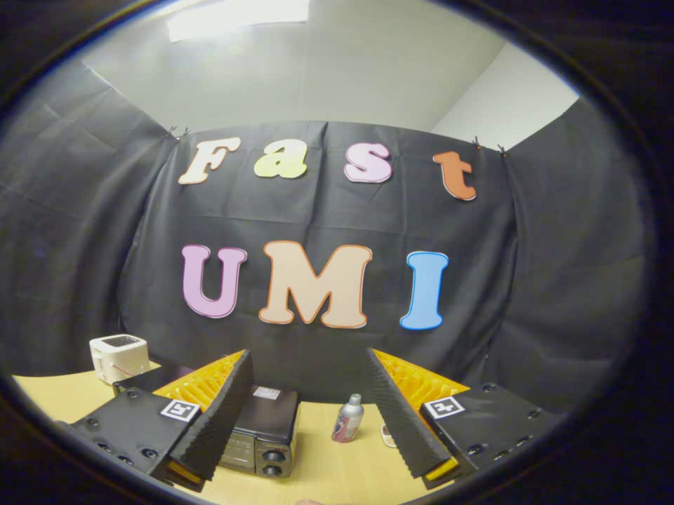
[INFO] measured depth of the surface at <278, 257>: 29 inches.
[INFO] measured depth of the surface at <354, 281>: 28 inches.
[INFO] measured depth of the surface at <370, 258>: 29 inches.
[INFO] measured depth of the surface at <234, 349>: 27 inches.
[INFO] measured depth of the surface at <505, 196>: 32 inches.
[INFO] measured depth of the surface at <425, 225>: 31 inches.
